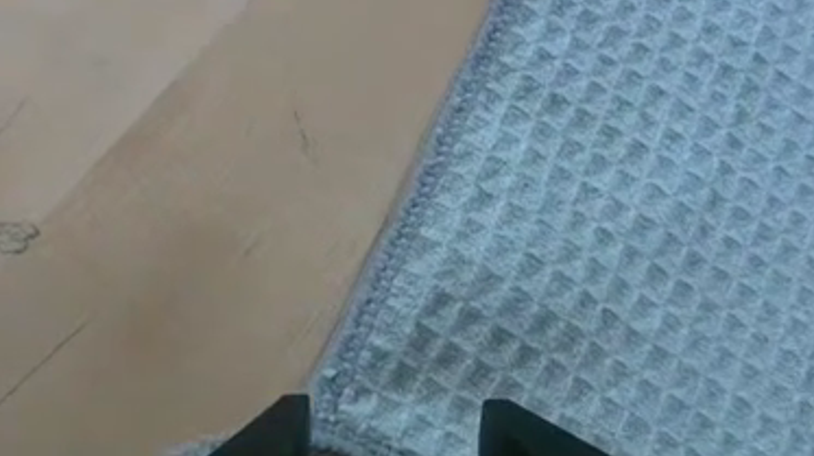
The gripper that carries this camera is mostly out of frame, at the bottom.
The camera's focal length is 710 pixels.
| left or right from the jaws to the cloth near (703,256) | Right |
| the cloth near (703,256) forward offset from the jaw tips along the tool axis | 5.5cm |
